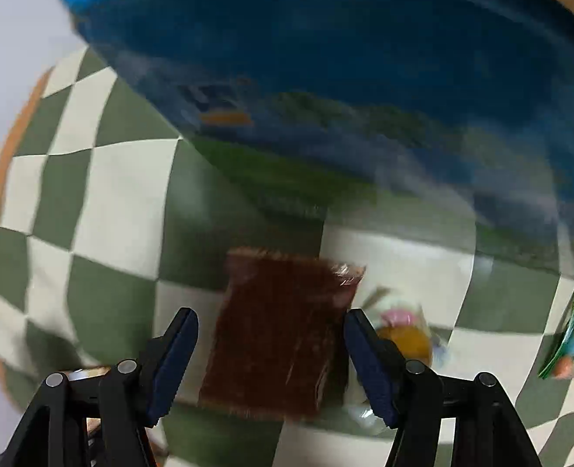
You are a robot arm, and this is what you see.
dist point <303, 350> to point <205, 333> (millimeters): 44
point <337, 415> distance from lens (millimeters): 105
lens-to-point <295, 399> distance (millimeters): 105
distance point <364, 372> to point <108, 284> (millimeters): 130
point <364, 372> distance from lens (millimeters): 84
